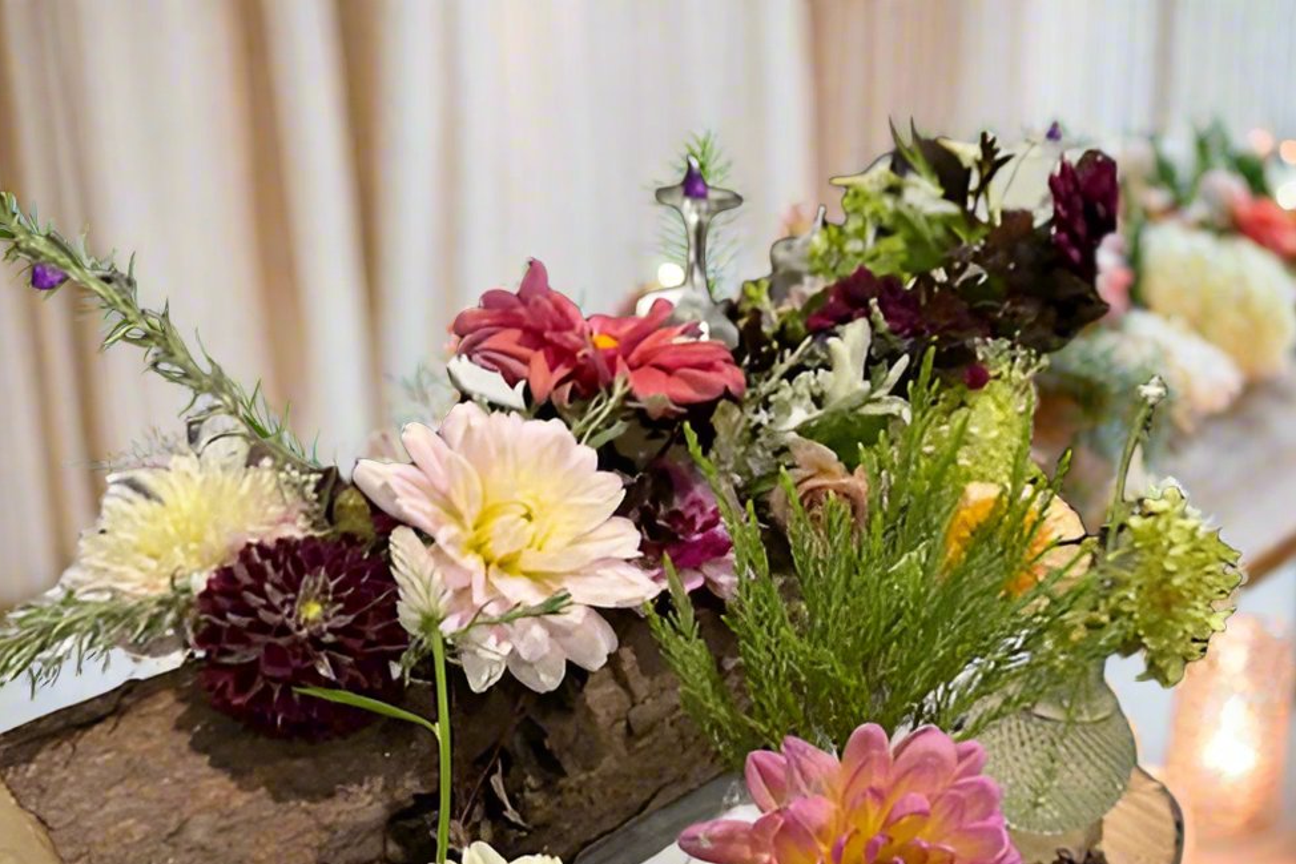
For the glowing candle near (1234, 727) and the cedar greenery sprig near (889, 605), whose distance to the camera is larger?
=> the glowing candle
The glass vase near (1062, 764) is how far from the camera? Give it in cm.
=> 101.1 centimetres
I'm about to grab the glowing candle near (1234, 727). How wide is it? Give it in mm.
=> 70 millimetres
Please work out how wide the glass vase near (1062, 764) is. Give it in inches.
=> 2.8 inches
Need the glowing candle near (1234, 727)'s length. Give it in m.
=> 0.135 metres
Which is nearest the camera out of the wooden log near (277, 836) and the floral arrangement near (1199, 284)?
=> the wooden log
